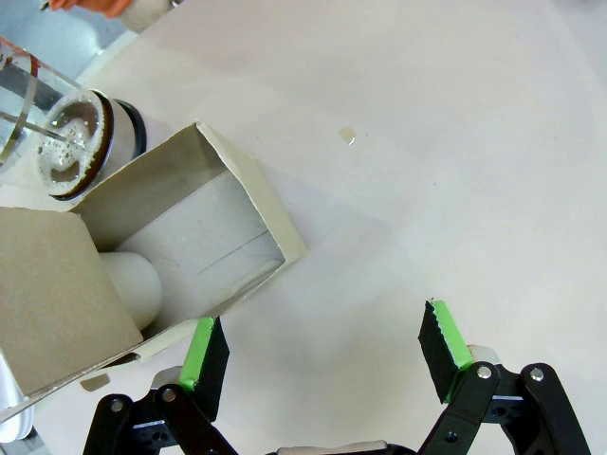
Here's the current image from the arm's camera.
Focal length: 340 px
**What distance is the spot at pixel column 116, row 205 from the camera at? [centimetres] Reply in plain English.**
Maybe 19.5cm.

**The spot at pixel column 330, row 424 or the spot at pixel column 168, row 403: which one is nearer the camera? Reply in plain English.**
the spot at pixel column 168, row 403

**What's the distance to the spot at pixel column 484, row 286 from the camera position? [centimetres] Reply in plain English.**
It's roughly 22.2cm from the lens.

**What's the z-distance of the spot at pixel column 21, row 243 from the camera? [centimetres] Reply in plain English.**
11.3cm or so.

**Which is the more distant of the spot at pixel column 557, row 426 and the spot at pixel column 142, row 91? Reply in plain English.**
The more distant is the spot at pixel column 142, row 91.

